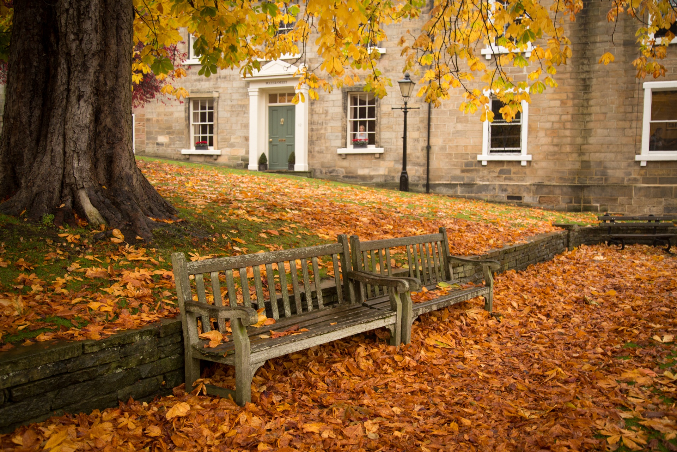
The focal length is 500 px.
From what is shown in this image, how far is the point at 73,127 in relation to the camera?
5.10 m

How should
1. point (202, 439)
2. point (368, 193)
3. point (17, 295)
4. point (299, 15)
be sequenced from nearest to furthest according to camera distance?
point (202, 439), point (17, 295), point (368, 193), point (299, 15)

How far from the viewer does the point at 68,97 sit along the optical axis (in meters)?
5.11

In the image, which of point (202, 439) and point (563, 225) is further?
point (563, 225)

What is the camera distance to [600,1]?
49.2 feet

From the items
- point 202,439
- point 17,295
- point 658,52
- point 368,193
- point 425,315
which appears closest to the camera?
point 202,439

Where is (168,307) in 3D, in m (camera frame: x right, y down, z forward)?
(-1.30, 0.62, 3.82)

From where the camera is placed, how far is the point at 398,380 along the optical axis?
3775 millimetres

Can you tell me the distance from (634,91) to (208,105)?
566 inches

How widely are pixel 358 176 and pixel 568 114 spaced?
687cm

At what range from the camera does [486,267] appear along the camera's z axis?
569 cm

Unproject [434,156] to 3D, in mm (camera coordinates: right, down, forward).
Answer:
(3168, -2296, 16578)

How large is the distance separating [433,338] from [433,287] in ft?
3.23

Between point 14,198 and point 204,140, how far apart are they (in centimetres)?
1458

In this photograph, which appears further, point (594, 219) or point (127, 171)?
point (594, 219)

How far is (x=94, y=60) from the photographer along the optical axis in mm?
5137

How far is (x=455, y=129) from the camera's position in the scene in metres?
16.4

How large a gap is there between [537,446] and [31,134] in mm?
5510

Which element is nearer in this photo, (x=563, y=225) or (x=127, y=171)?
(x=127, y=171)

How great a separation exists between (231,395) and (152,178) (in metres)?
8.13

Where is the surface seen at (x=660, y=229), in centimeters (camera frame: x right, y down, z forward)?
(703, 8, 1097)

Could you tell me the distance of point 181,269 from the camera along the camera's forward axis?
343 centimetres

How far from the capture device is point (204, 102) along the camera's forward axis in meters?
19.2
